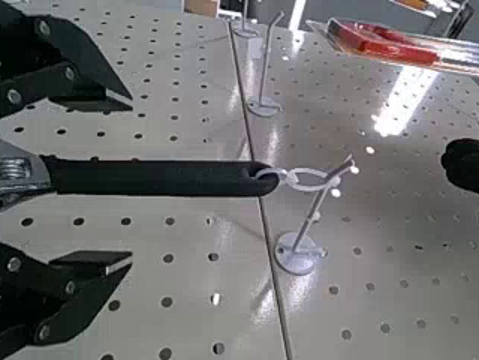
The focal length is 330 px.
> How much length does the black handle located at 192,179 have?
9.6 cm.
